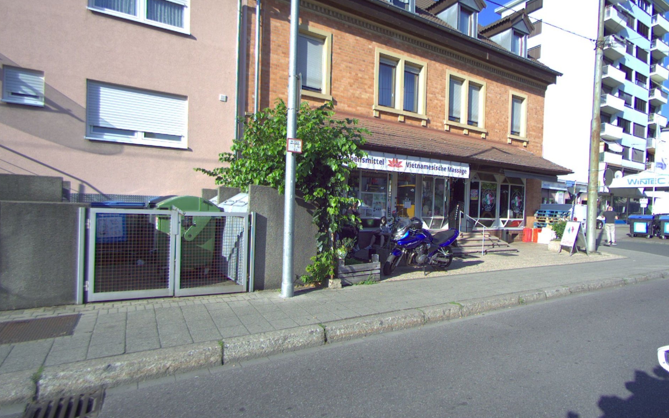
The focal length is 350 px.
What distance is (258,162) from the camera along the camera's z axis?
598 centimetres

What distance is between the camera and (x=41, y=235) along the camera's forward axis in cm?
434

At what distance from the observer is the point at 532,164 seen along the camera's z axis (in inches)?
540

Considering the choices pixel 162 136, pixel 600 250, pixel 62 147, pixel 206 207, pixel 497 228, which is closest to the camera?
pixel 206 207

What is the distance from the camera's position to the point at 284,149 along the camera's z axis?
5256 millimetres

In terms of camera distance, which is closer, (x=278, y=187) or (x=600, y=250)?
(x=278, y=187)

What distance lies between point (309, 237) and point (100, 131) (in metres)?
5.83

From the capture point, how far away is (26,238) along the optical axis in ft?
14.0

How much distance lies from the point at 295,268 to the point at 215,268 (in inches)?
65.8

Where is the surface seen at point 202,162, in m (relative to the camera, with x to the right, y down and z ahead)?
(-3.45, -1.17, 9.13)

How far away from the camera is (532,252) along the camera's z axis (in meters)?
11.6

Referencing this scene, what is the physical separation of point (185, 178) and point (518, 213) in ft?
47.8

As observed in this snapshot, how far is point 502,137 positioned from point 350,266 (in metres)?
12.2

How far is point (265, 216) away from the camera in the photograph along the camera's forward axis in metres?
5.68

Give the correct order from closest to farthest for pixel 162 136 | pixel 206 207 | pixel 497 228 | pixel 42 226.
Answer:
pixel 42 226 < pixel 206 207 < pixel 162 136 < pixel 497 228

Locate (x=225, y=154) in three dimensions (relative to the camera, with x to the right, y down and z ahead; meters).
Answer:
(-2.94, -1.40, 9.38)

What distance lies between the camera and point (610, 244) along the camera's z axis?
1610 cm

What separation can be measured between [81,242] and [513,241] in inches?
595

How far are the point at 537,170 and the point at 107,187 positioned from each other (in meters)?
16.2

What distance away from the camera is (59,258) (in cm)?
443

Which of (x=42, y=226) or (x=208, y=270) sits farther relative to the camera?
(x=208, y=270)

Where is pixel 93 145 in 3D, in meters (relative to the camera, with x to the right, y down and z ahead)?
(-5.48, -1.38, 7.96)

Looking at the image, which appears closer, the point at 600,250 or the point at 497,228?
the point at 600,250
